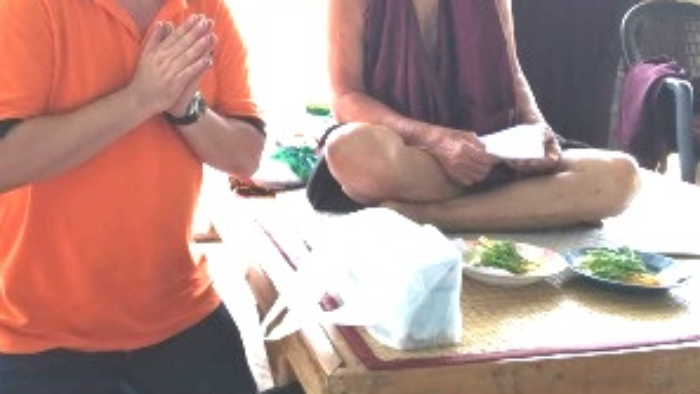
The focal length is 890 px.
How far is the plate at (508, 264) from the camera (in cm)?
143.5
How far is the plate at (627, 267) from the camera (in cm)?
142.0
